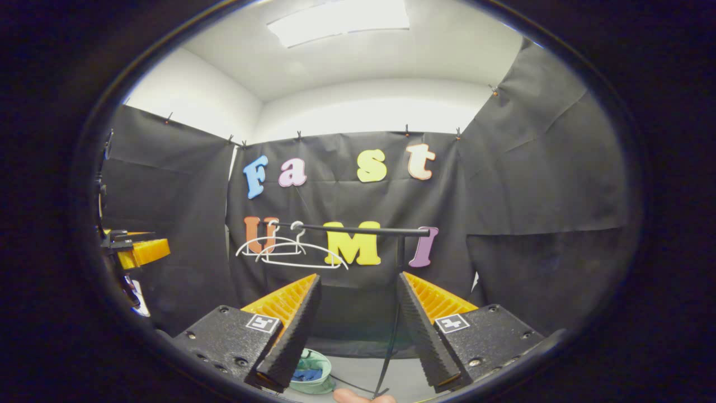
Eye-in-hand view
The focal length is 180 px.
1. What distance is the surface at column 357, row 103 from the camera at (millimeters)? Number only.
1625
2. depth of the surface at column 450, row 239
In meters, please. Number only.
0.977
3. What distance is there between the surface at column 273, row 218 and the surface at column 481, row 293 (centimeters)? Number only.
143.7
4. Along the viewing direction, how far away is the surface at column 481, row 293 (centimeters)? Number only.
76.9
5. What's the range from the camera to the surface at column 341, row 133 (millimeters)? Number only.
1171
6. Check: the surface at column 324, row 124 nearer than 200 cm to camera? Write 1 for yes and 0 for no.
1
